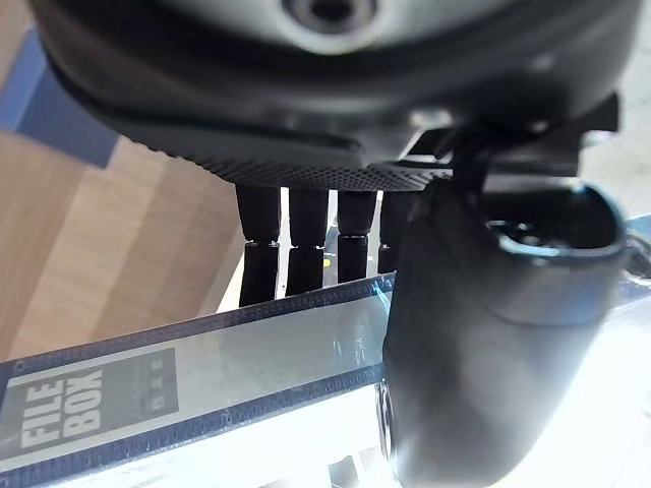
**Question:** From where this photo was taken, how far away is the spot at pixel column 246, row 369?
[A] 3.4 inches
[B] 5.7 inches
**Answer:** [A]

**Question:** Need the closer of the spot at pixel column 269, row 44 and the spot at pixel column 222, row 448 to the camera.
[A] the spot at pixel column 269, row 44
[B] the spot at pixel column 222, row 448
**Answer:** [A]

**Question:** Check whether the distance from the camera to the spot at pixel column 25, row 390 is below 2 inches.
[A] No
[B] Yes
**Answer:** [A]

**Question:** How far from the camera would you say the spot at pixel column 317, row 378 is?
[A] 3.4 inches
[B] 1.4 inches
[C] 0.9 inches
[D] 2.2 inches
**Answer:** [A]

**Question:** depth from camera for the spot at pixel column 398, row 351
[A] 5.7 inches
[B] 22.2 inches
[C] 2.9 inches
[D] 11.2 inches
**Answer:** [C]

